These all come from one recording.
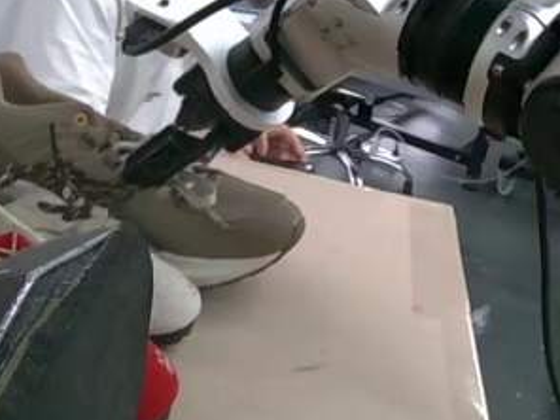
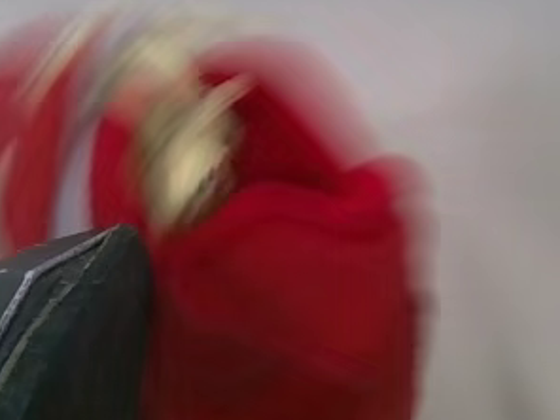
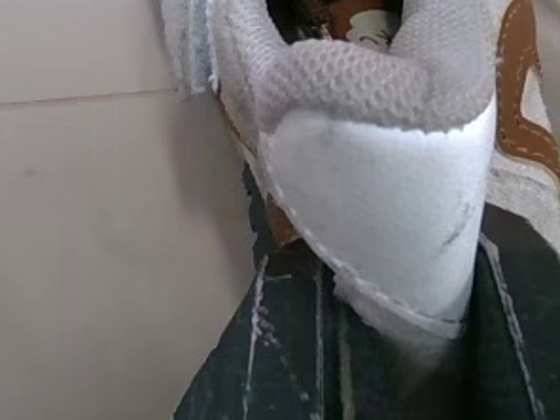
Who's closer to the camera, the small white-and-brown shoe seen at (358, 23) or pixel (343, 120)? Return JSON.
{"estimate": "pixel (343, 120)"}
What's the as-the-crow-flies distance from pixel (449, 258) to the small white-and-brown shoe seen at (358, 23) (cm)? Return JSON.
{"estimate_cm": 4.2}
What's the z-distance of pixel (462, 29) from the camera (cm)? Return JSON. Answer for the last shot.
{"estimate_cm": 7.2}
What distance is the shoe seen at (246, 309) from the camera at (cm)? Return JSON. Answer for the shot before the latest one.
{"estimate_cm": 10.0}
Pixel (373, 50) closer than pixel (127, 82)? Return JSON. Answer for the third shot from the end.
{"estimate": true}
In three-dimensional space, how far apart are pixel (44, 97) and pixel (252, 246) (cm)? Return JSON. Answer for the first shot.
{"estimate_cm": 16.9}
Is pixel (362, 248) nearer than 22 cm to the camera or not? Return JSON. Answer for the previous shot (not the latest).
{"estimate": true}
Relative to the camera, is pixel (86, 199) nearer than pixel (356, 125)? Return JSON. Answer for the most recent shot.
{"estimate": false}
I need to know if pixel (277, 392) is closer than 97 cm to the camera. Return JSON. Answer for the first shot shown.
{"estimate": true}
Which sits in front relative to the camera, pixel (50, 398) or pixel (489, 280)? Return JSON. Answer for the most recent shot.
{"estimate": "pixel (489, 280)"}
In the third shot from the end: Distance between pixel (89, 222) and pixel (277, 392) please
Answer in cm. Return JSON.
{"estimate_cm": 14.4}
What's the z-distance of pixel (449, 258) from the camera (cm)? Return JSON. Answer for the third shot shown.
{"estimate_cm": 6.6}
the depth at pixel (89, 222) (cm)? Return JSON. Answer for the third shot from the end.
{"estimate_cm": 43.3}
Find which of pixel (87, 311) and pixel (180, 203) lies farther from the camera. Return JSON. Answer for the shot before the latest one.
{"estimate": "pixel (180, 203)"}
